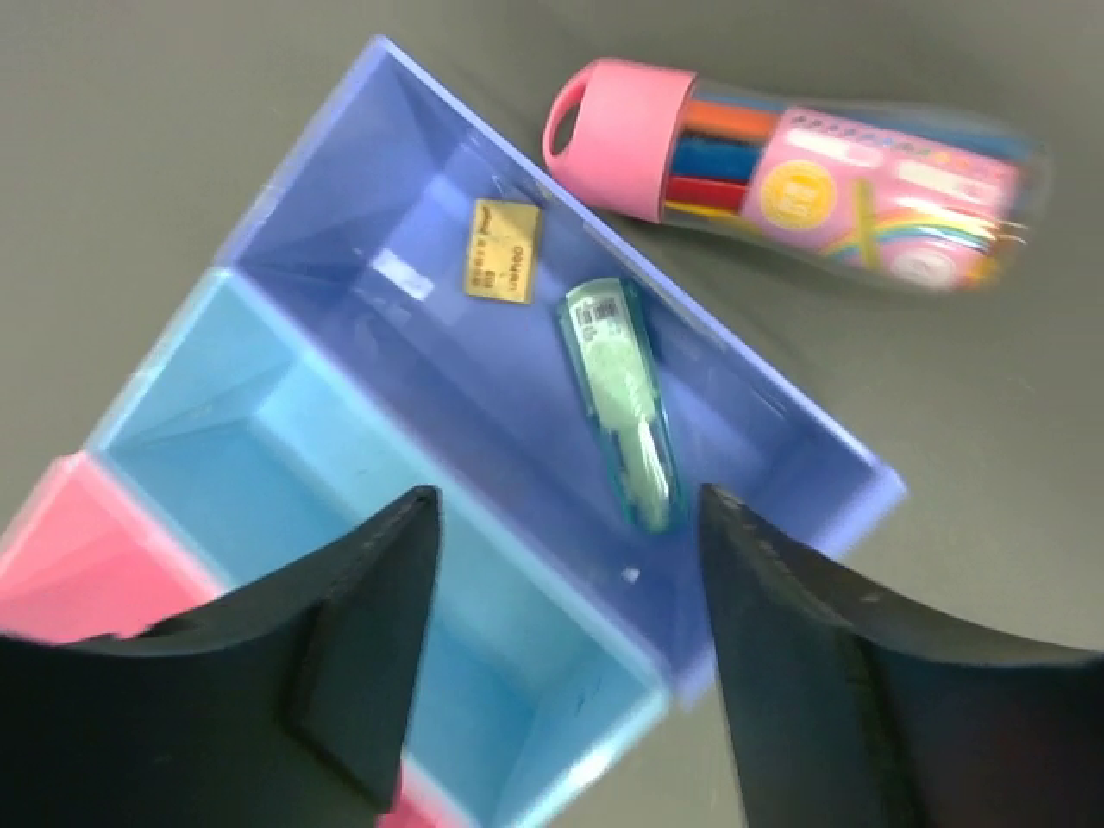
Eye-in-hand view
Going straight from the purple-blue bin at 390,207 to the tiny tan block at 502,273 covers 4.5 cm.
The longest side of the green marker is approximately 8.6 cm.
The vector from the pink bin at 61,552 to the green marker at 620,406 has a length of 19.8 cm.
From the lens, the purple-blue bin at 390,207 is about 22.8 cm away.
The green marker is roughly 2.4 cm across.
